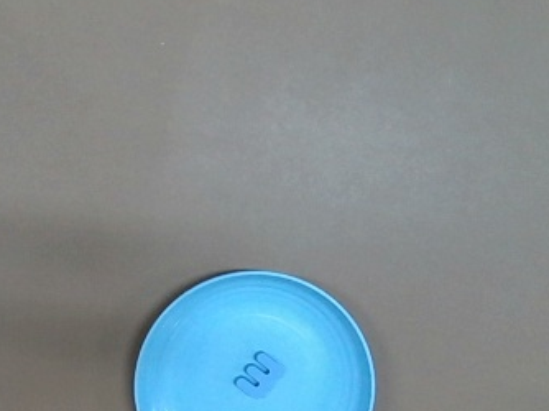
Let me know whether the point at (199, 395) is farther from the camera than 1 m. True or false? False
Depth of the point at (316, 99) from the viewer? 0.53 m
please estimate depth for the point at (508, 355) 0.55 m
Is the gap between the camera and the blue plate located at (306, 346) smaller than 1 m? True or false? True
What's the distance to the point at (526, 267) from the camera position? 0.55 m
